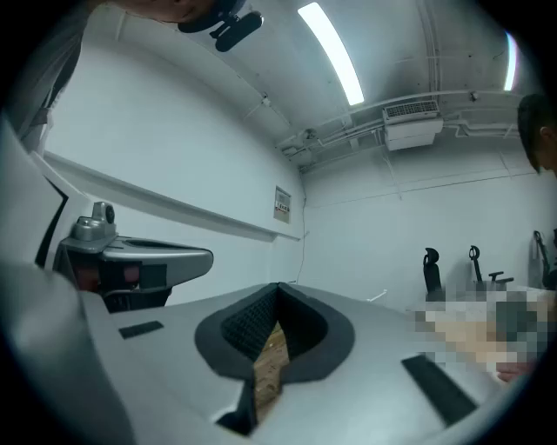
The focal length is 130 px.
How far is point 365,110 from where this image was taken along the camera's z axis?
4.945 feet

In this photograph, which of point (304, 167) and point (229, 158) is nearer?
point (229, 158)

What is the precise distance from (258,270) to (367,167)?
2443 millimetres

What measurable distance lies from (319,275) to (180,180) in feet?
7.401

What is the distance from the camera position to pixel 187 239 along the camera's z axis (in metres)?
1.051

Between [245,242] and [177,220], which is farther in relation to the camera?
[245,242]

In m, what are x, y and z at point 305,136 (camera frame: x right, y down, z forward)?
(0.375, -1.200, 1.658)

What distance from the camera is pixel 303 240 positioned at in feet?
7.924

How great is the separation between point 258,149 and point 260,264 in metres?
1.603

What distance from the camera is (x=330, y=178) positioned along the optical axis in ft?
7.785

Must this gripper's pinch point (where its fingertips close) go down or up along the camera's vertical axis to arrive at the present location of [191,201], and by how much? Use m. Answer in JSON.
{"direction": "up", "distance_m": 0.219}

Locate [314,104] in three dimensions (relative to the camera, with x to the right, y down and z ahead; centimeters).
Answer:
(51.9, -167.0, 149.5)

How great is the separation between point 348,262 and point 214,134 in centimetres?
245.4

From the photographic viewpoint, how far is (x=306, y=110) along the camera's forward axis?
1.605m

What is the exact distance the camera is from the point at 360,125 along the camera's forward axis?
1553 mm

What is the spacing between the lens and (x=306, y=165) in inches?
100.96

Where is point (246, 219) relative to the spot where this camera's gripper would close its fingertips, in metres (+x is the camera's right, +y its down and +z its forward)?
(-0.349, -0.067, 1.345)

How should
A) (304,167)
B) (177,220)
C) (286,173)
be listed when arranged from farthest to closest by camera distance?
(304,167) → (286,173) → (177,220)

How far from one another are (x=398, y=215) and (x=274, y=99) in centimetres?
243.6

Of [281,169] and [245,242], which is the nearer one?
[245,242]

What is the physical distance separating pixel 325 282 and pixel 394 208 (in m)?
1.572

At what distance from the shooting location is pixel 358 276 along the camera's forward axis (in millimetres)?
1687

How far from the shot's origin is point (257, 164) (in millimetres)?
1681

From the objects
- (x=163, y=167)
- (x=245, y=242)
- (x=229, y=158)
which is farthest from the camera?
(x=245, y=242)

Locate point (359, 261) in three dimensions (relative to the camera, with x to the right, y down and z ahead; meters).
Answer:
(1.213, 0.606, 1.737)

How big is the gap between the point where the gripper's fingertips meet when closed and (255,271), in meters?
1.657

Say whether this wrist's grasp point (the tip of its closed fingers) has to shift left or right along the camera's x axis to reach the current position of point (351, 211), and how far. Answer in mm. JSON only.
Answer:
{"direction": "right", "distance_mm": 1204}
